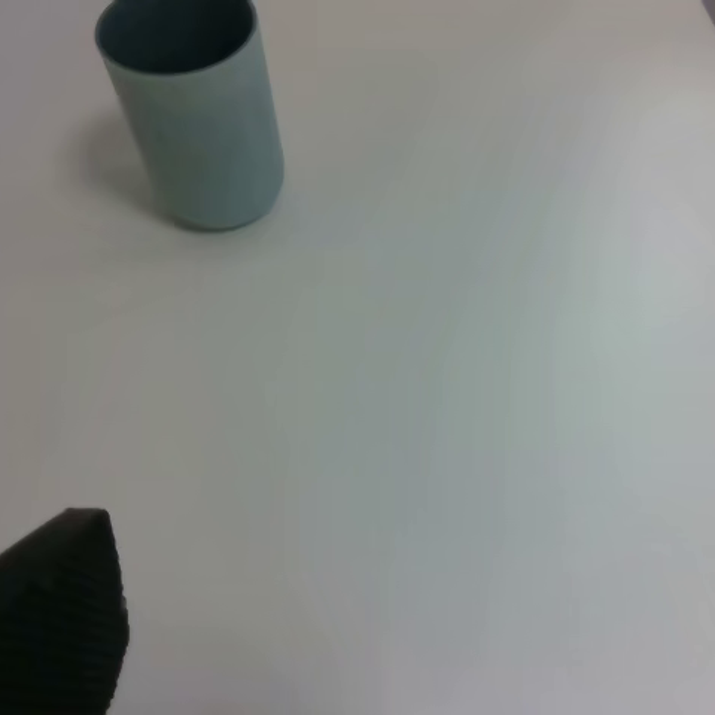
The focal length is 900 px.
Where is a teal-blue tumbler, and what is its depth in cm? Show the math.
Location: (194, 112)
Opposite edges: (129, 123), (271, 96)
Span in the image = √((271 - 129)² + (123 - 96)²) = 145 px
Real span ≈ 6.5 cm
Distance from the camera = focal length · real span / span in the image = 900 · 6.5 / 145 = 40.3 cm
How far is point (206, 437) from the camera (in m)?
0.396
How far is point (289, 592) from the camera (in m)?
0.355
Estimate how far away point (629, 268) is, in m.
0.474
